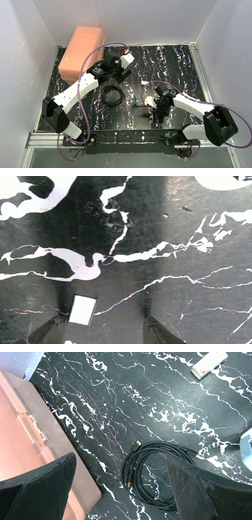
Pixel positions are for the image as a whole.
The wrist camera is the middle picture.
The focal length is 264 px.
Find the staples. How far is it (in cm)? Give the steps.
Pixel: (82, 310)
Endpoints: (71, 307), (93, 312)
Size in the image = sqrt((93 - 71)^2 + (312 - 307)^2) = 23 px
Actual size: about 1.3 cm
Depth = focal length * actual size / size in the image = 264 * 1.3 / 23 = 14.9 cm
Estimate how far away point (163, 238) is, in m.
0.12
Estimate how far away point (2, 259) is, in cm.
12.7
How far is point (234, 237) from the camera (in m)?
0.12
